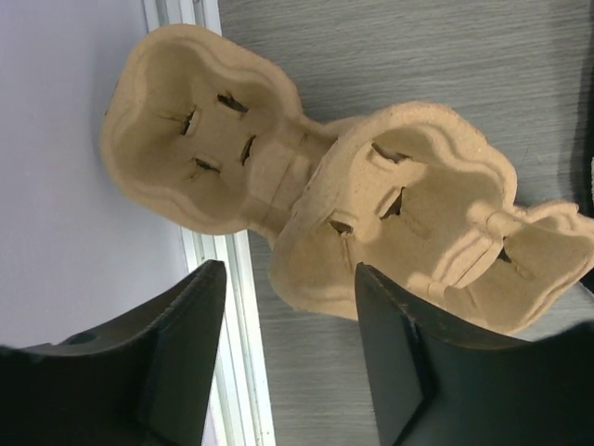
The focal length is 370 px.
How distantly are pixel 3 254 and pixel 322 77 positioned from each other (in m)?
0.206

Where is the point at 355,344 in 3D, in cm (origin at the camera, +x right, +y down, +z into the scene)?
(4.6, 9.6, 29.4)

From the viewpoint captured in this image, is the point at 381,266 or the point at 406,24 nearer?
the point at 381,266

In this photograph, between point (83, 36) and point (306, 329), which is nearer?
point (83, 36)

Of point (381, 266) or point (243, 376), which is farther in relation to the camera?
point (243, 376)

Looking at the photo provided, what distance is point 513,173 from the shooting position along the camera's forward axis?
0.516 ft

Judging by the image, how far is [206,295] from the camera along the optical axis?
0.376ft

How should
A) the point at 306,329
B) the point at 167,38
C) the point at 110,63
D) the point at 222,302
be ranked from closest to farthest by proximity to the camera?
the point at 222,302, the point at 167,38, the point at 110,63, the point at 306,329

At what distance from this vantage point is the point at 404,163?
0.190 m

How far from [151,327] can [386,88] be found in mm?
223

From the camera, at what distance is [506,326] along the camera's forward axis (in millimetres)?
245

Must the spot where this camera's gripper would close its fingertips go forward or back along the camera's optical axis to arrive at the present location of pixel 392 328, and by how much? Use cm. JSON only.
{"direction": "back", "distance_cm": 5.5}

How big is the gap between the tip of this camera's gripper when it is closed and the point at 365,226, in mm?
71

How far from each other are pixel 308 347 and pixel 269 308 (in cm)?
4.6

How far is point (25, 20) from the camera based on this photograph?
171mm

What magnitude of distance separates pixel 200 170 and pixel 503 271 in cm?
22.1

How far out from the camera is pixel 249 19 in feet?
0.805

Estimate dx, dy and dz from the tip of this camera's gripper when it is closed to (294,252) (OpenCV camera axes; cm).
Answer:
(0.2, -0.6, 1.0)

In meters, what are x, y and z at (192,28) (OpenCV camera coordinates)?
(-0.057, -0.105, 0.194)

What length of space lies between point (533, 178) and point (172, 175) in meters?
0.244

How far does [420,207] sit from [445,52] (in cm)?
11.8

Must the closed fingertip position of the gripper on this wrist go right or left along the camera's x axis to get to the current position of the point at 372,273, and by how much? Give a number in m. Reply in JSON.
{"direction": "right", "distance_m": 0.029}

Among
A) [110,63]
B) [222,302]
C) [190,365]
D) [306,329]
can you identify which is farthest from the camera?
[306,329]

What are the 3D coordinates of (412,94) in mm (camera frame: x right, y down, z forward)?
(78, -89, 247)

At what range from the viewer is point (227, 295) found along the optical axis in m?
0.306

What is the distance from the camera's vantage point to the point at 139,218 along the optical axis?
0.261 metres

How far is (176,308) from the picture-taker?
0.306 feet
